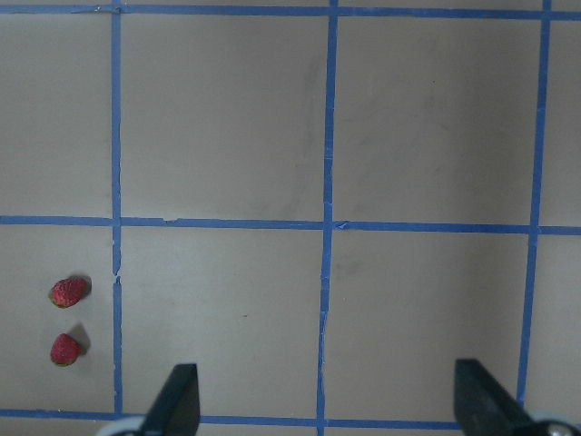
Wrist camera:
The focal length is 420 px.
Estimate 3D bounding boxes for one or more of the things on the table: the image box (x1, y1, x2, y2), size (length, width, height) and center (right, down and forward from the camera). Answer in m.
1. red strawberry: [49, 278, 88, 308]; [0.030, 0.028, 0.030]; [-0.249, 0.083, 0.475] m
2. red strawberry: [50, 333, 82, 366]; [0.033, 0.026, 0.028]; [-0.255, 0.149, 0.482] m

